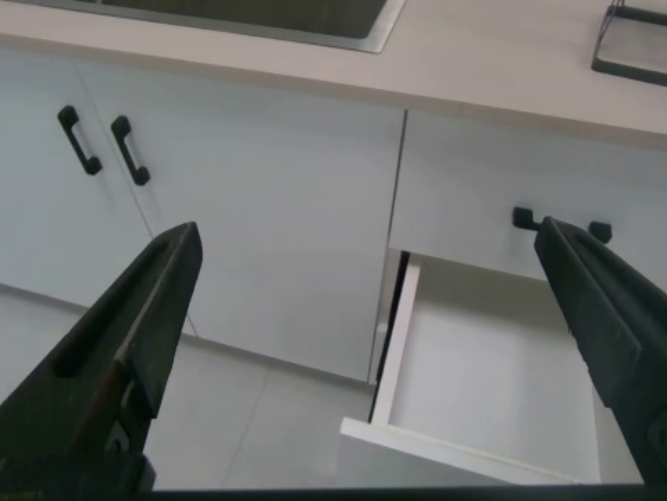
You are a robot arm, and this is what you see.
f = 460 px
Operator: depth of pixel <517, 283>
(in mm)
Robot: ~817mm
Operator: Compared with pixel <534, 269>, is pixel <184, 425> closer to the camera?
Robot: no
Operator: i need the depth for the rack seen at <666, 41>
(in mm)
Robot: ~500mm
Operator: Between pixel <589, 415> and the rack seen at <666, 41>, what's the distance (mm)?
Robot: ~508mm
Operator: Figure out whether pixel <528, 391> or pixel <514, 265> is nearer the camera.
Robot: pixel <514, 265>
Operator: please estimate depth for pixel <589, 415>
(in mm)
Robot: ~669mm
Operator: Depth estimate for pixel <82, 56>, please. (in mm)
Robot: ~503mm
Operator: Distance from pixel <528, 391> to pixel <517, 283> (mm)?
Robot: ~204mm
